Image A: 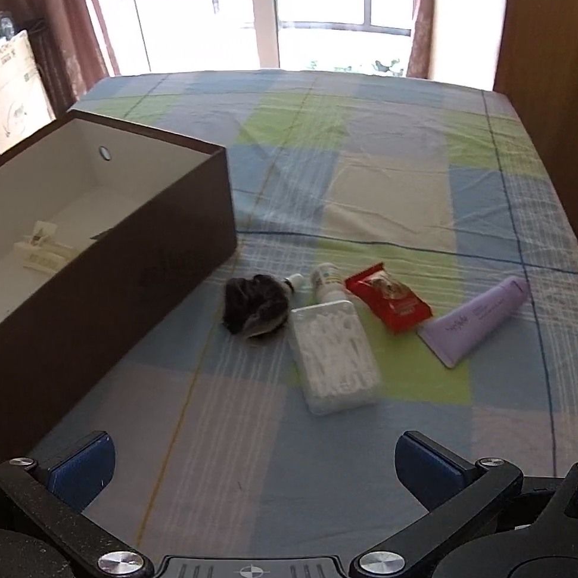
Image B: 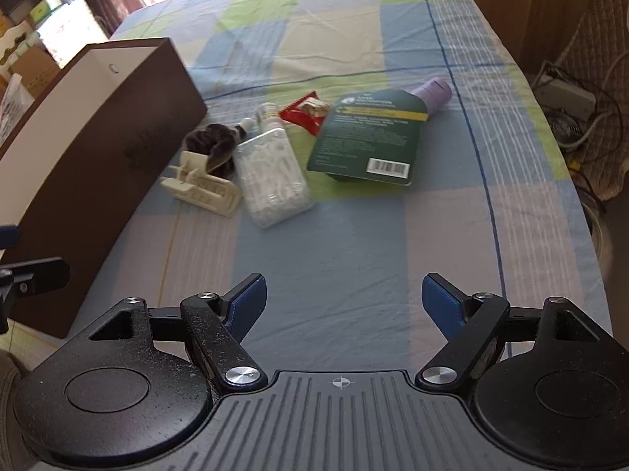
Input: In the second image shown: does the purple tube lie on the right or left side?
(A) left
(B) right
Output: B
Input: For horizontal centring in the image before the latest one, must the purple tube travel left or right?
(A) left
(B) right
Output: A
